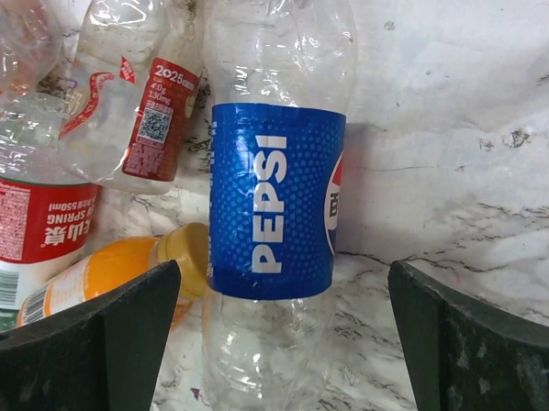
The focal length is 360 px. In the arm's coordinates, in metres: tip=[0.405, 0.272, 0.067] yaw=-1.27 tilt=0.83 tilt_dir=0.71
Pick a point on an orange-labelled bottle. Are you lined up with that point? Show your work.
Orange-labelled bottle: at (129, 257)
Where the gripper would land if lowered vertically: (282, 269)
Offset right in the picture ≈ -0.091 m
Offset up in the picture ≈ -0.002 m
Picture right, in the arm's axes = (cos(yaw), sin(yaw)) = (cos(-1.27), sin(-1.27)) = (0.296, -0.955)
Picture up, in the arm's axes = (-sin(yaw), cos(yaw)) = (0.955, 0.296)
Move = offset right × picture right + offset up × picture up = -0.091 × (0.296, -0.955) + (-0.002) × (0.955, 0.296) = (-0.029, 0.086) m
Target = tip + move = (0.405, 0.272) + (-0.029, 0.086) = (0.376, 0.358) m
Distance to move = √((-0.029)² + 0.086²) = 0.091 m
Lined up (within 0.02 m)? 0.091 ≥ 0.02, so no
